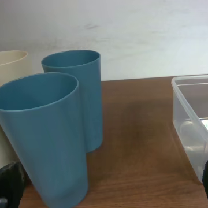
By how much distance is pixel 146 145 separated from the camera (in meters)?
0.347

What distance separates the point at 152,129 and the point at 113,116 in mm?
98

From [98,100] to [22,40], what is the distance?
416 mm

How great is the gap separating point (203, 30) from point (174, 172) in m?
0.469

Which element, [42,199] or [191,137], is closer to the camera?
[42,199]

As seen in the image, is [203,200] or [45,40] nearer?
[203,200]

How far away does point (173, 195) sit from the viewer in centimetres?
25.7

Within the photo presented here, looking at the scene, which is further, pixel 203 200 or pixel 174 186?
pixel 174 186

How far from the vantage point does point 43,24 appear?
1.864ft

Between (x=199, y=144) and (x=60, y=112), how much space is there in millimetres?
203

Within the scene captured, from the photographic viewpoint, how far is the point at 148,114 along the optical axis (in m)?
0.434

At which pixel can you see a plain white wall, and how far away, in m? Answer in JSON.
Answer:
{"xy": [161, 35], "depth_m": 0.567}

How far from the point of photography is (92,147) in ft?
1.137

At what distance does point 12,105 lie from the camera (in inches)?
9.33

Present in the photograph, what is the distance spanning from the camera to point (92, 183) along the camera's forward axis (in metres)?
0.289

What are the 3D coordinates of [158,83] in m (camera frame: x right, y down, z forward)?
(0.174, -0.067, 0.584)

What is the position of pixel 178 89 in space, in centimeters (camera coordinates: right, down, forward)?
(13.0, -2.5, 32.0)

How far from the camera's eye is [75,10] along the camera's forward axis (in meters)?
0.545
